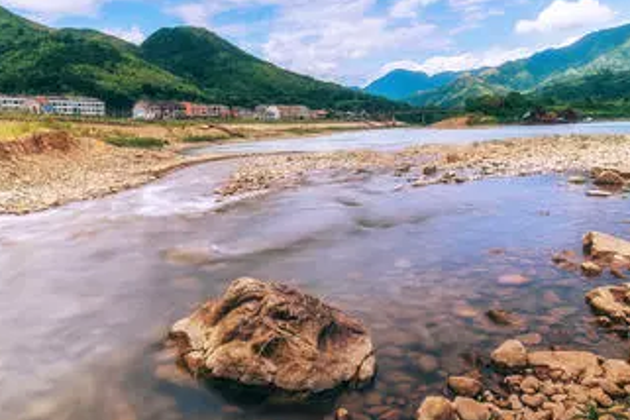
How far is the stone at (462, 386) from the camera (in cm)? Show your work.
Edge pixels: (447, 383), (482, 388)
Physical span ≈ 43.1 cm
Span in the image = √((482 − 447)² + (388 − 383)²) = 35 px
Focal length ≈ 440 px
Depth = focal length × physical span / span in the image = 440 × 43.1 / 35 = 541.8 cm
